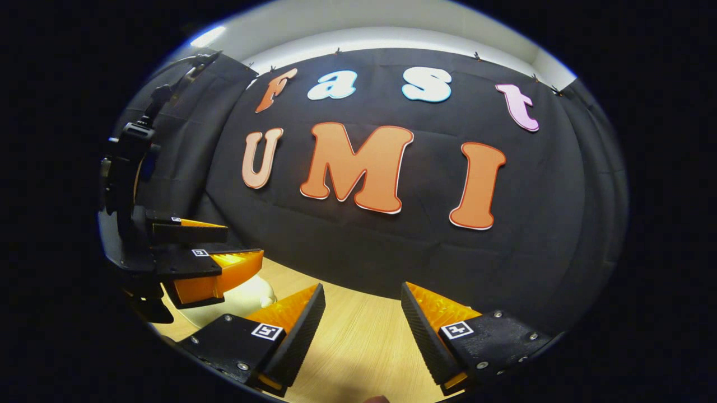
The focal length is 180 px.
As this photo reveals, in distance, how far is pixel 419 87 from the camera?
0.483m

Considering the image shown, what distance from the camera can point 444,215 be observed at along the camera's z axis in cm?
48.0

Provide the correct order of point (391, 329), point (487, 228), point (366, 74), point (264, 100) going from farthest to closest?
point (264, 100) > point (366, 74) > point (487, 228) > point (391, 329)

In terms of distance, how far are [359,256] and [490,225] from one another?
0.438 m

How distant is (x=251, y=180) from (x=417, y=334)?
32.48 inches

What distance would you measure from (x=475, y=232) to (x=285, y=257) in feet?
2.294

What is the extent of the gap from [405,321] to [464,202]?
449mm

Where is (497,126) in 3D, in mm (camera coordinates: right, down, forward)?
(459, -304, 411)

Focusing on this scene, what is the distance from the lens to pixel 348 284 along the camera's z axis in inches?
23.73

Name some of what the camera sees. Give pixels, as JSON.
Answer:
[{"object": "suitcase", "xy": [248, 294]}]

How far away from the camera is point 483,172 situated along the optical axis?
1.444ft

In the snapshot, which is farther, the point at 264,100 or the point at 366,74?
the point at 264,100

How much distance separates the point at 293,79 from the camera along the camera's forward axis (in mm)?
654

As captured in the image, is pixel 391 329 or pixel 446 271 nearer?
pixel 391 329

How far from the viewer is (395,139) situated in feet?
1.657

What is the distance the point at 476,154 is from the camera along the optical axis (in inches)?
17.41

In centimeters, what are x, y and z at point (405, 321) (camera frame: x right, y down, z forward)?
(14.1, 40.4, 43.5)

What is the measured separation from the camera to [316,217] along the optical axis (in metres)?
0.598
